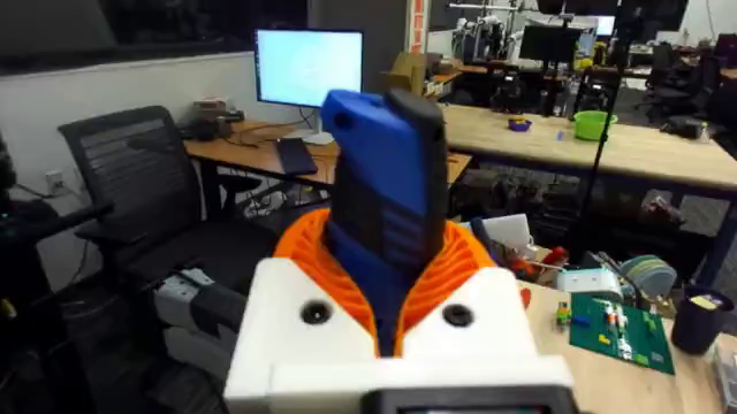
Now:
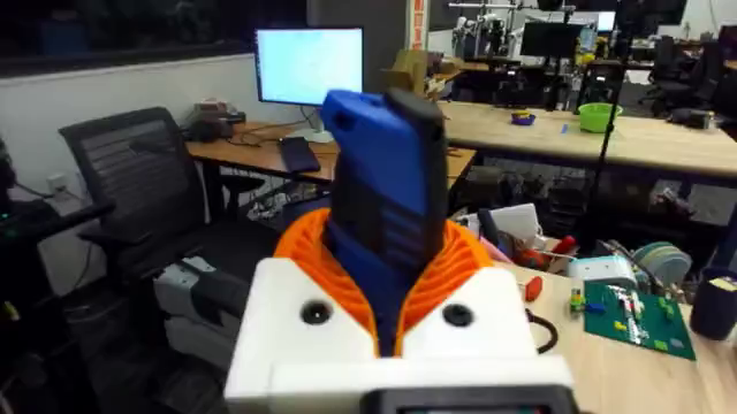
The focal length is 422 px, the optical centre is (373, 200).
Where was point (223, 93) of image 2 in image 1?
[222, 92]
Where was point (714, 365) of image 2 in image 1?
[692, 380]
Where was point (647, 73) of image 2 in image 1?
[643, 80]
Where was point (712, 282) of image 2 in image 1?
[693, 300]
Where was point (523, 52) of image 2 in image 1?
[522, 55]
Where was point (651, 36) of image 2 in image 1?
[649, 41]
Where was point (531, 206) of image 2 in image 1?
[523, 217]
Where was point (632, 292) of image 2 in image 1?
[617, 306]
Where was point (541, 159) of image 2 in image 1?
[536, 165]
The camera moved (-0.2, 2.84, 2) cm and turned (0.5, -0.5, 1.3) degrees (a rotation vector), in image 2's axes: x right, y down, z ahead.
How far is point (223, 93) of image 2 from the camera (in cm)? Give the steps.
In image 1: (222, 92)
Lens distortion: small
Without the rotation = (222, 92) rotated by (-0.5, 0.5, -1.3) degrees = (224, 100)
Disparity in y = 100 - 93 = 7 px, too small to triangulate
Depth by eye: about 266.9 cm
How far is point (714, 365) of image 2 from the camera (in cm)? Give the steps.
In image 1: (692, 380)
Lens distortion: small
Without the rotation = (692, 380) rotated by (-0.5, 0.5, -1.3) degrees = (703, 378)
Disparity in y = 378 - 365 = 13 px
Pixels from centre = 378 - 200 = 178 px
Depth = (focal length * move down - pixels from centre * move ahead) / disparity = (422 * 2.84 - 178 * 2) / 13 = (1198.48 - 356) / 13 = 842.48 / 13 = 64.8 cm
